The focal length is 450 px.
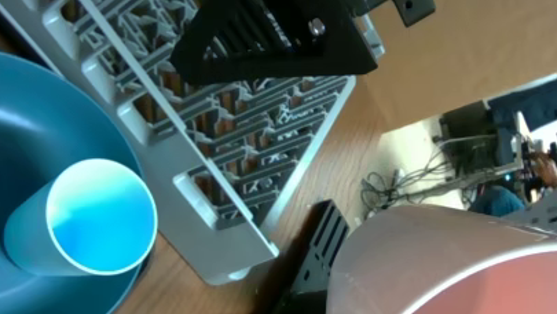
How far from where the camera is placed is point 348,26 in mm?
162

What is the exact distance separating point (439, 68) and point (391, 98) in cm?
11.7

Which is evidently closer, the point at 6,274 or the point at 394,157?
the point at 6,274

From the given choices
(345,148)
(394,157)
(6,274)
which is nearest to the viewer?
(6,274)

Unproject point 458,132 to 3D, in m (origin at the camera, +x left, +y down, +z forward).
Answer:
(-1.476, -0.200, 3.547)

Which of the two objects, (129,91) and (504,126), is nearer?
(129,91)

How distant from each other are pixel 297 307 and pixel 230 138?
20.0cm

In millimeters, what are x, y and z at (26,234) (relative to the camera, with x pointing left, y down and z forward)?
(158, 50, 296)

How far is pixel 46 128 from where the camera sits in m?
0.365

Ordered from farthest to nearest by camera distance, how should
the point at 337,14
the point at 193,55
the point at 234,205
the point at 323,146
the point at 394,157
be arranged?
the point at 394,157, the point at 323,146, the point at 234,205, the point at 193,55, the point at 337,14

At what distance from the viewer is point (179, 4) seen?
1.683 ft

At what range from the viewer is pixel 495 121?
3.403 metres

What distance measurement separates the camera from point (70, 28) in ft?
1.150

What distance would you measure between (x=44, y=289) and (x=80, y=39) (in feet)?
0.605

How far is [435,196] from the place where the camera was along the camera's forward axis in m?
2.922

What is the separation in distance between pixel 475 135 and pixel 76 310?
355.4 centimetres

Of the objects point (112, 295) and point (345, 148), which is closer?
point (112, 295)

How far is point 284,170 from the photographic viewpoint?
466mm

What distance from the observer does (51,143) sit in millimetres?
369

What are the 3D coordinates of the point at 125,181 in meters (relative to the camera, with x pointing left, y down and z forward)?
(0.105, 0.017, 0.324)

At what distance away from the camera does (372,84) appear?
3.002 feet

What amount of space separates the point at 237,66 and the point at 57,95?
8.83 inches

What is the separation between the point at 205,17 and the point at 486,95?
2.582 feet
